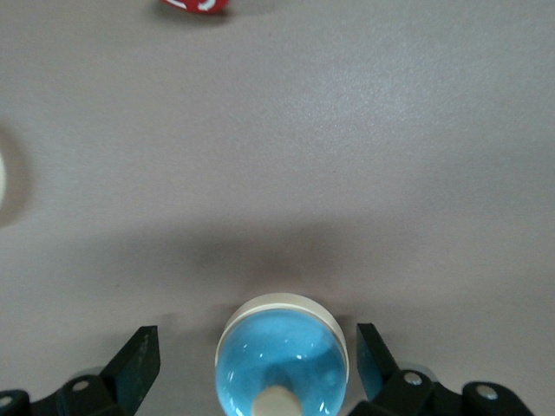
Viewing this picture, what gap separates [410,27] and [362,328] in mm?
134

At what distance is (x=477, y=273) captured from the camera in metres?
0.157

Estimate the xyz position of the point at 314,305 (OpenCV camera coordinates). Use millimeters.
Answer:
(17, 46, 161)

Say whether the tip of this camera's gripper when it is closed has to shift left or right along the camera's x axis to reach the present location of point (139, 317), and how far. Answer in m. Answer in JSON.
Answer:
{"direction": "left", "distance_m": 0.061}

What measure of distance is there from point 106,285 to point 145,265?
0.024 meters

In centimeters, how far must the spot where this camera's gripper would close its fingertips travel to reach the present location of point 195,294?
3.6

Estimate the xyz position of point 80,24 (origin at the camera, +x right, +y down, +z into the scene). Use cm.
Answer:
(-9.4, -8.7, 15.7)

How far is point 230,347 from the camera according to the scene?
0.465 ft

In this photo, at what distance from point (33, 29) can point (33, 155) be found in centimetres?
6.0

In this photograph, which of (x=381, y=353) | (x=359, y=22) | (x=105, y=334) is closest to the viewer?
(x=381, y=353)

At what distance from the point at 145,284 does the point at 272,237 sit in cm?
7.0

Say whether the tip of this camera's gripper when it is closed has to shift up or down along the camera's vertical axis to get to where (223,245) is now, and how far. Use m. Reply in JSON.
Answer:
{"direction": "up", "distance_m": 0.042}

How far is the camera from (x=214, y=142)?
0.159m

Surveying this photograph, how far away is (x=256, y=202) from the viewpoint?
0.161 metres

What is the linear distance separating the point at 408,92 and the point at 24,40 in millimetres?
183

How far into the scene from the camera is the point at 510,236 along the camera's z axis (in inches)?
6.08

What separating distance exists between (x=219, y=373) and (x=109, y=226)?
89 mm

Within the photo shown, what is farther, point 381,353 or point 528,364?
point 528,364

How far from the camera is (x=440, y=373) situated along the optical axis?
0.164m

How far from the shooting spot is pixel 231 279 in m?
0.166

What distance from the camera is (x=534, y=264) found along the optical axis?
155 mm

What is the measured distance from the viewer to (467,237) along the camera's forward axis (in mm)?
156

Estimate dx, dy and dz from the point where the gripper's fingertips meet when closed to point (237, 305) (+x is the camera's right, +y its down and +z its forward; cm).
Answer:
(-1.0, -1.2, 0.4)

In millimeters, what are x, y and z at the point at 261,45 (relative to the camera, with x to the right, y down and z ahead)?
(-8, -75, 153)

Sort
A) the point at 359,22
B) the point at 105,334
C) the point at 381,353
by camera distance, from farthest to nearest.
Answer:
the point at 105,334, the point at 359,22, the point at 381,353

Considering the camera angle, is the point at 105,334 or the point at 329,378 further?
the point at 105,334
